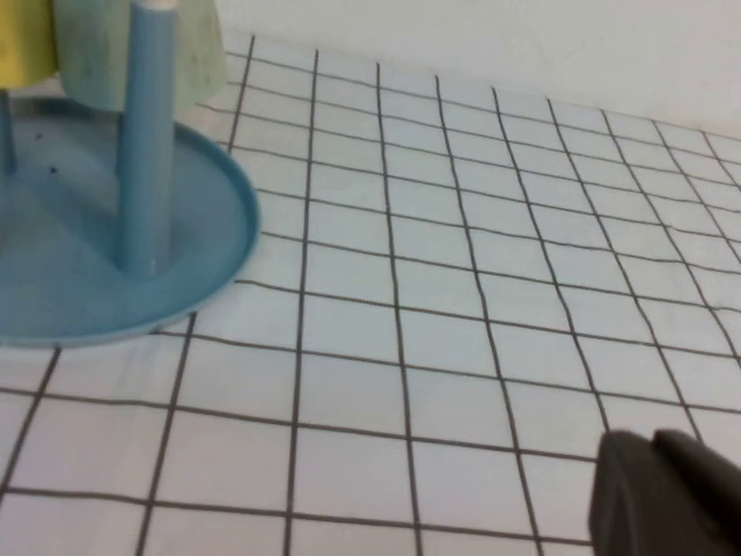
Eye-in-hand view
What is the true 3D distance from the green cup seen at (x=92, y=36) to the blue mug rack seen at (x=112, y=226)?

8.9 centimetres

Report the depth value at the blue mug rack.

34.3 centimetres

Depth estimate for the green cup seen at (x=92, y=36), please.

29.4 centimetres

